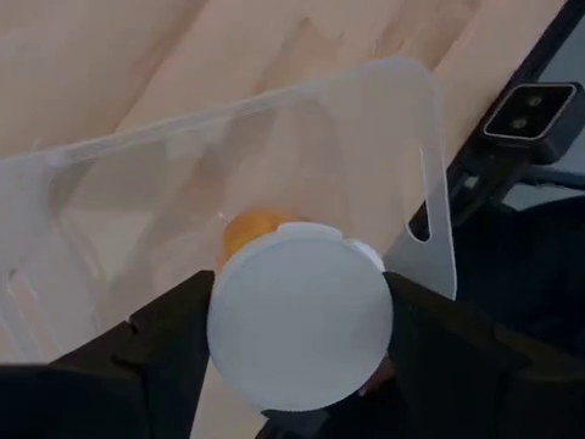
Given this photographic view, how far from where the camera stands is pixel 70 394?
0.039 m

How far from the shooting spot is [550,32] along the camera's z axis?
1.065 ft

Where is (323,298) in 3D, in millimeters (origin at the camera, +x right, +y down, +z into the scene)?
(7, 19, 97)

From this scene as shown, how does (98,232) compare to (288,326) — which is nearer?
(288,326)

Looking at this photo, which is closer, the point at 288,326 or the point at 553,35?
the point at 288,326

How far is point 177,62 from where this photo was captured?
0.221 metres

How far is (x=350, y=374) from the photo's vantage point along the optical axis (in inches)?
3.94

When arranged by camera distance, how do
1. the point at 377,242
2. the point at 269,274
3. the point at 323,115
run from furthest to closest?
1. the point at 377,242
2. the point at 323,115
3. the point at 269,274

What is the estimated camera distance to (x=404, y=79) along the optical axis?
28.0 centimetres

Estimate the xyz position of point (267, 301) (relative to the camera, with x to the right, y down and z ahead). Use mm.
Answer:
(-6, 20, 96)

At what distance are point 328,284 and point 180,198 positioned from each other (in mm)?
159

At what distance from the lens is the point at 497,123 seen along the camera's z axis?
29.5 centimetres

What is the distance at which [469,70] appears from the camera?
30.1 cm

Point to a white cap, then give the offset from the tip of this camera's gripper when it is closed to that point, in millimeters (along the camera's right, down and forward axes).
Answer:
(299, 320), offset (-1, 5, -12)

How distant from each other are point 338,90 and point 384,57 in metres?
0.041

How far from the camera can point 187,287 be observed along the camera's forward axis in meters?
0.090

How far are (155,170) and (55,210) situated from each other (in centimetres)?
5.8

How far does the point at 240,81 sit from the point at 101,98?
0.079 meters
